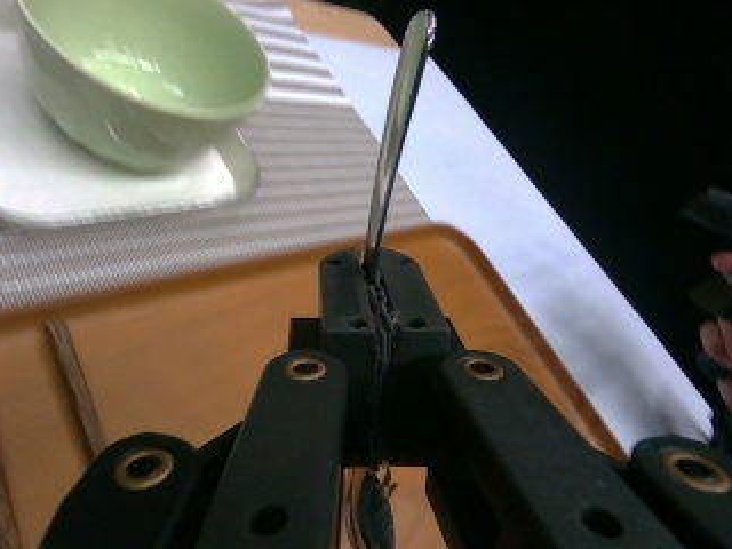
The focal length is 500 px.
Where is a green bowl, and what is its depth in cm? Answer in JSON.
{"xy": [147, 67], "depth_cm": 29.3}
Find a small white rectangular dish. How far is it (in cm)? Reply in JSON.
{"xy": [37, 181], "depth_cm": 23.2}
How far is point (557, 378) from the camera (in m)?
0.357
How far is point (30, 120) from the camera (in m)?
0.250
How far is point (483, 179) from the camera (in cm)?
50.0
